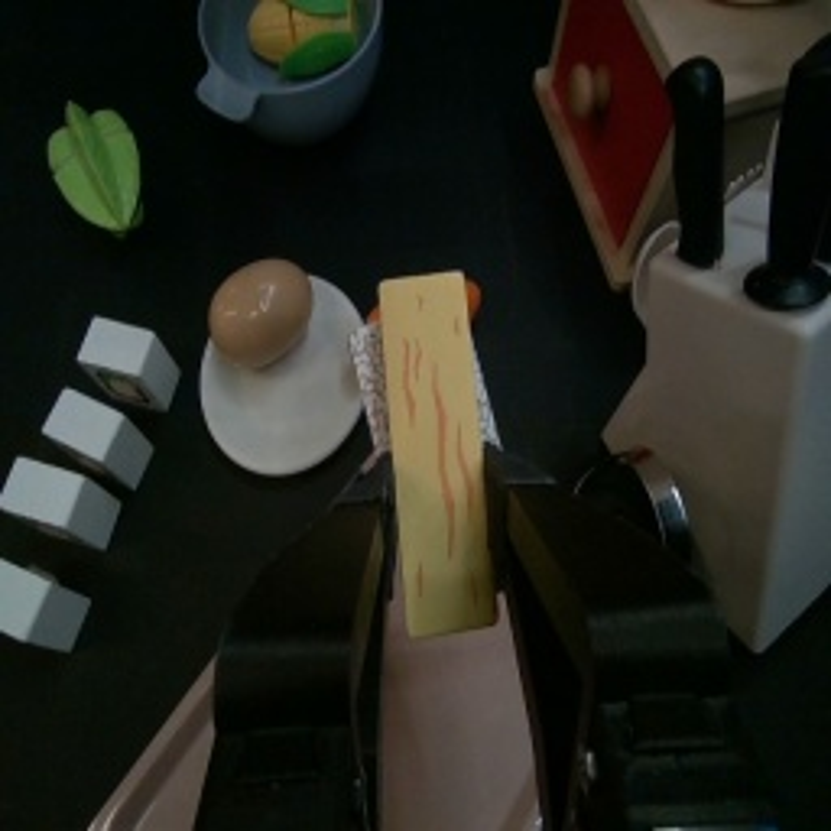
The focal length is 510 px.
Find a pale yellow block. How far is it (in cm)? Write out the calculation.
Position in the image: (433, 439)
Endpoints: (394, 458), (481, 451)
Size in the image = √((481 − 394)² + (458 − 451)²) = 87 px
Actual size ≈ 2.2 cm
Distance = focal length × actual size ÷ size in the image = 510 × 2.2 ÷ 87 = 12.9 cm
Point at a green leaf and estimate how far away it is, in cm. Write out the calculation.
Position in the image: (99, 167)
Endpoints: (50, 168), (141, 168)
Size in the image = 141 − 50 = 91 px
Actual size ≈ 5.4 cm
Distance = focal length × actual size ÷ size in the image = 510 × 5.4 ÷ 91 = 30.3 cm
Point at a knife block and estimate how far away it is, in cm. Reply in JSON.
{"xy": [764, 361], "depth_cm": 18.5}
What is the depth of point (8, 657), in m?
0.257
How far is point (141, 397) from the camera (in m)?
0.293
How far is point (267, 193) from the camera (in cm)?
35.9
